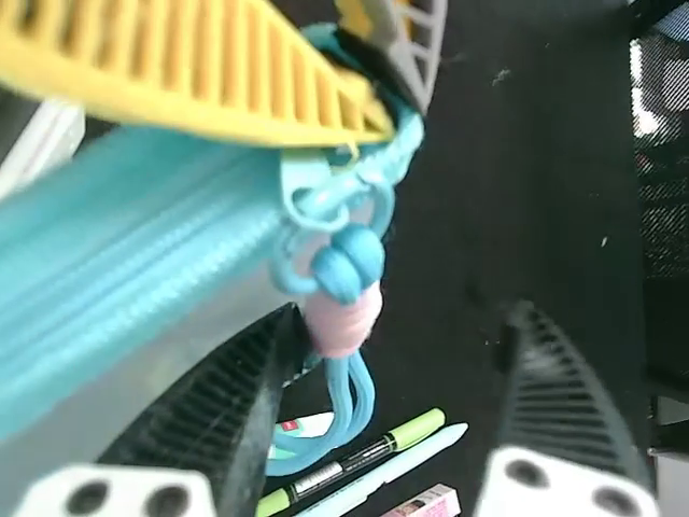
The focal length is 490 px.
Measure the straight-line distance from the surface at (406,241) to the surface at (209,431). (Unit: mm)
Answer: roughly 252 mm
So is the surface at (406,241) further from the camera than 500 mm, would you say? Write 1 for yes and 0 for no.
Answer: 0
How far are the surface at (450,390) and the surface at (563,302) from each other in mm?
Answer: roughly 140 mm
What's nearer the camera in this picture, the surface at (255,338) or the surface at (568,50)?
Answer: the surface at (255,338)
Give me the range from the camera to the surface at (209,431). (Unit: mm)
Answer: roughly 91 mm
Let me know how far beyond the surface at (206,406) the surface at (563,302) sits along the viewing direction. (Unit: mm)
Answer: roughly 309 mm
